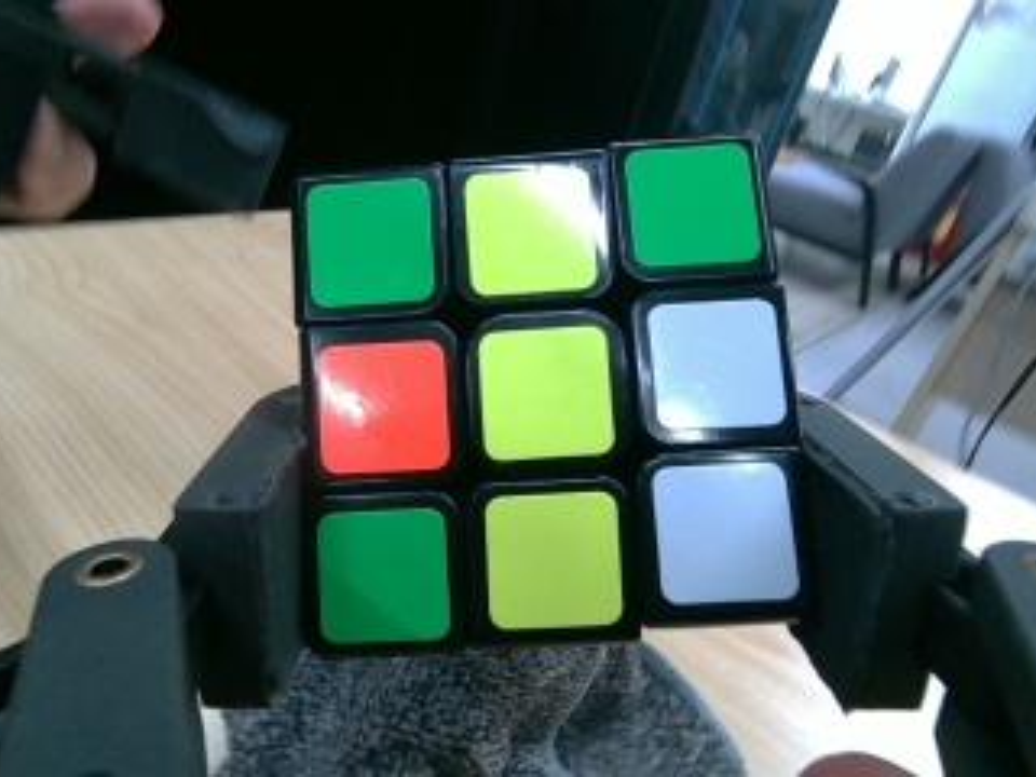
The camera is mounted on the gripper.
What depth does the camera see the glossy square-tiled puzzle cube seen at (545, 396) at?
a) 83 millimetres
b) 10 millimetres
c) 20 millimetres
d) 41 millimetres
a
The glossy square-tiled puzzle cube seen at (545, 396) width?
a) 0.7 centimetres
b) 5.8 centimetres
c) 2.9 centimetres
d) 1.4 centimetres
b
